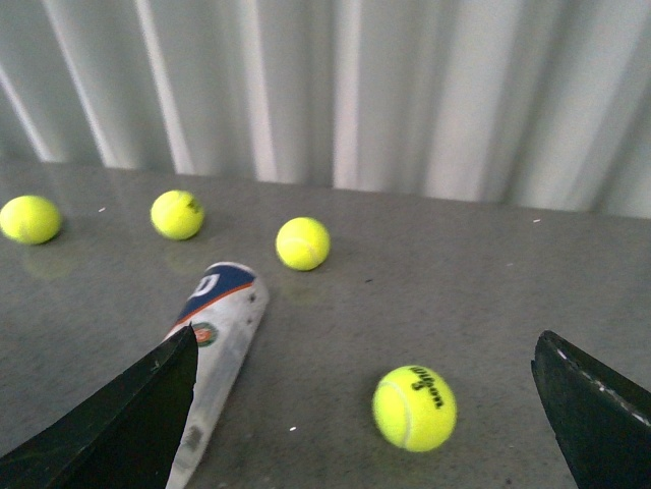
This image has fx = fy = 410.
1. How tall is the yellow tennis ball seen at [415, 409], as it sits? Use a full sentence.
As it sits, the yellow tennis ball seen at [415, 409] is 6.3 centimetres tall.
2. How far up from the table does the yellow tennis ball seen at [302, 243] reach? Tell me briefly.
The yellow tennis ball seen at [302, 243] stands 6.4 centimetres high.
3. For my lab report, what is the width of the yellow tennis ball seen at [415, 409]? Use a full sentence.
The yellow tennis ball seen at [415, 409] has a width of 6.6 centimetres.
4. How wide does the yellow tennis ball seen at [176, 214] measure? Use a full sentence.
For the yellow tennis ball seen at [176, 214], the width is 6.8 centimetres.
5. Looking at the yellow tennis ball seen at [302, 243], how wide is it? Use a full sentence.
The span of the yellow tennis ball seen at [302, 243] from edge to edge is 6.7 centimetres.
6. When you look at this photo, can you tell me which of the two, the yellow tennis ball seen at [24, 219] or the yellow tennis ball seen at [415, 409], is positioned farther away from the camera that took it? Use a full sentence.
Of the pair the yellow tennis ball seen at [24, 219] and the yellow tennis ball seen at [415, 409], the one farther out is the yellow tennis ball seen at [24, 219].
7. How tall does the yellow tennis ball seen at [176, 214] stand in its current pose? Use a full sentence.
As it sits, the yellow tennis ball seen at [176, 214] is 6.5 centimetres tall.
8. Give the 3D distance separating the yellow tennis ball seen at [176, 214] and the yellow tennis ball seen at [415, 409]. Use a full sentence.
Going straight from the yellow tennis ball seen at [176, 214] to the yellow tennis ball seen at [415, 409] covers 39.4 centimetres.
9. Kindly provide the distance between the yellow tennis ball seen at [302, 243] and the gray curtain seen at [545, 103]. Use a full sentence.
The real-world distance between the yellow tennis ball seen at [302, 243] and the gray curtain seen at [545, 103] is approximately 42.0 centimetres.
